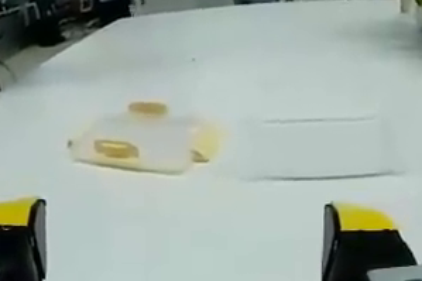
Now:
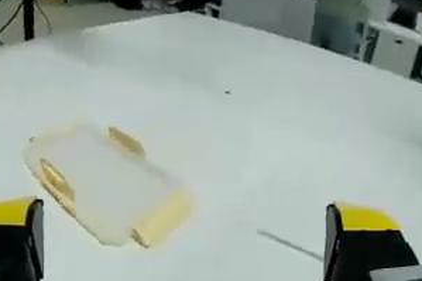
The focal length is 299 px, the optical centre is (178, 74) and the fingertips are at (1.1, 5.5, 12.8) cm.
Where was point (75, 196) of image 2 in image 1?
[138, 152]
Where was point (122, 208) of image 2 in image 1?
[173, 147]
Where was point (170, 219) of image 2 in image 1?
[213, 139]
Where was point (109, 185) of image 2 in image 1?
[153, 140]
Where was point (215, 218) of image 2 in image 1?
[240, 128]
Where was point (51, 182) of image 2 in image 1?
[110, 155]
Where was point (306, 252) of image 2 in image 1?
[315, 122]
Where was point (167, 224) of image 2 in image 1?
[211, 143]
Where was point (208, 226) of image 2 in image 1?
[238, 134]
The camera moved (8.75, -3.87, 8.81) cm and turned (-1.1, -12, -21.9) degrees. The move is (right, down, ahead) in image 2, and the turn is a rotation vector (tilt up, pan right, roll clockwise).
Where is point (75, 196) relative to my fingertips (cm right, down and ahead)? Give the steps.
Match in image 1: (138, 152)
Lens distortion: too large to triangulate
Estimated depth ≈ 25.1 cm
Right of the camera ≈ -9.6 cm
Down from the camera ≈ 11.4 cm
Offset = (right, down, depth) − fingertips = (-9.6, 11.4, 25.1) − (1.1, 5.5, 12.8) = (-10.7, 5.9, 12.3) cm
Is that point where the fingertips would close? no
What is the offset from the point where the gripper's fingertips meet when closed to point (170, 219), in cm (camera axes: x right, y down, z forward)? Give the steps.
Match in image 1: (213, 139)
Lens distortion: significant, but it mostly cancels in the depth
With the camera's turn undone = (213, 139) rotated by (1.1, 12, 21.9) degrees = (250, 156)
Disparity in x = 250 − 170 = 80 px
Pixels from centre = 250 − 178 = 72 px
Depth = (focal length × move right − pixels from centre × move ahead) / disparity = (299 × 8.75 − 72 × 8.81) / 80 = (2616.25 − 634.32) / 80 = 1981.93 / 80 = 24.8 cm
Right of the camera ≈ -0.8 cm
Down from the camera ≈ 13.1 cm
Offset = (right, down, depth) − fingertips = (-0.8, 13.1, 24.8) − (1.1, 5.5, 12.8) = (-1.9, 7.6, 12.0) cm
Is that point where the fingertips would close? no
